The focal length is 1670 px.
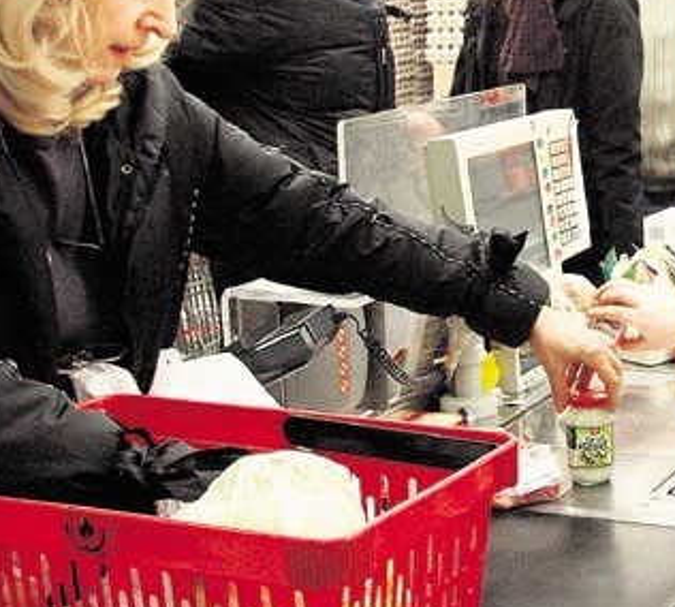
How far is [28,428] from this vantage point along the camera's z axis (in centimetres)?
150

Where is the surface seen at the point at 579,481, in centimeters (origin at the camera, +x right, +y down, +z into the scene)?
(38, 28, 259)

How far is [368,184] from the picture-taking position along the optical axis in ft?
10.4

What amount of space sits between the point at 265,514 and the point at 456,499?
188 mm

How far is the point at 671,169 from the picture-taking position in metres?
5.17

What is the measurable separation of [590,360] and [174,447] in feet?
2.86

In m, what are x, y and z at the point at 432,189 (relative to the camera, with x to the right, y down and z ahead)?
(0.17, -0.20, 2.90)

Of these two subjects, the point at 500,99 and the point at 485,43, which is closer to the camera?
the point at 500,99

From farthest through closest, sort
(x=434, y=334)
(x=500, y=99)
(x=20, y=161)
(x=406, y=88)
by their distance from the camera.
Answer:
(x=406, y=88) > (x=500, y=99) > (x=434, y=334) > (x=20, y=161)

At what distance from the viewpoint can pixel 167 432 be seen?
1928mm

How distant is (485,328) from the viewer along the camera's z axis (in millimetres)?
2200

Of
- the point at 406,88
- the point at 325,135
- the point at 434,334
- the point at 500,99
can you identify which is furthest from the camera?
the point at 406,88

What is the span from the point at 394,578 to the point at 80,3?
26.8 inches

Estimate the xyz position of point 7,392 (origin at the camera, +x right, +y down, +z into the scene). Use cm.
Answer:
(-30, 8, 152)

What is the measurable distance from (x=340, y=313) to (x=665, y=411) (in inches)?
26.8

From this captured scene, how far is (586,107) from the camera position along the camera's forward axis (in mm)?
4710

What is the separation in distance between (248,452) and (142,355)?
28 centimetres

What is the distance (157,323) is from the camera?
201 centimetres

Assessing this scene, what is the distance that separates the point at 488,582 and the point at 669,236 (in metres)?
1.57

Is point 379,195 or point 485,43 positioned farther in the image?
point 485,43

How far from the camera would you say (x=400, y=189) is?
325 cm

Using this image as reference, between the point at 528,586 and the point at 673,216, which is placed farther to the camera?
the point at 673,216

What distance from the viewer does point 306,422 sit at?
183 centimetres
